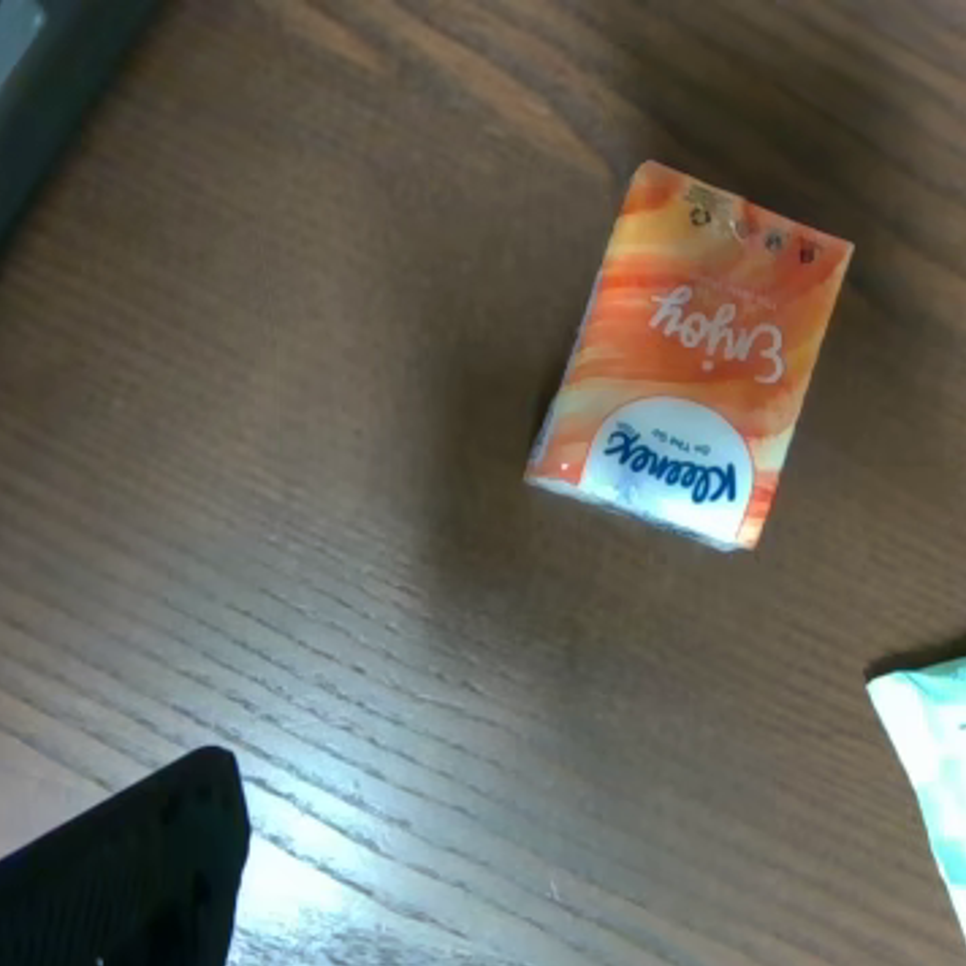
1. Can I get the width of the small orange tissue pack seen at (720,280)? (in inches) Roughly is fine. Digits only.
2
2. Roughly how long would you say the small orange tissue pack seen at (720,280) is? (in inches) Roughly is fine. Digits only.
3
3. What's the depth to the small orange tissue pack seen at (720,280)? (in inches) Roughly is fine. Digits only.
8
